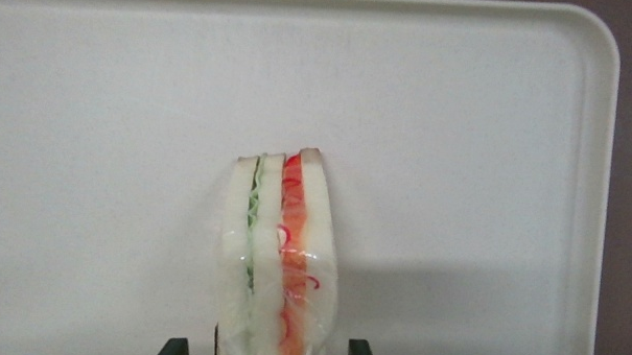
how much to move the arm left or right and up or down so it lines up with the tray near [457, 115]
Answer in a sentence. Move the gripper 10.1 cm right and 10.2 cm up.
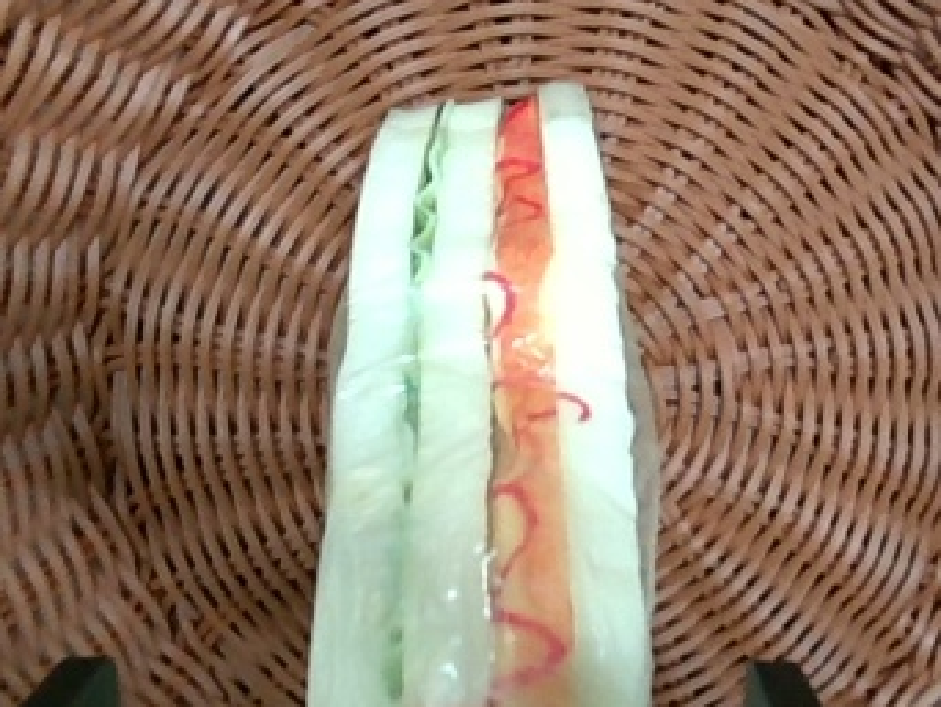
how much to move the arm left or right and up or down so it lines up with the basket near [936, 213]
Answer in a sentence. Move the gripper 11.4 cm right and 6.5 cm up.
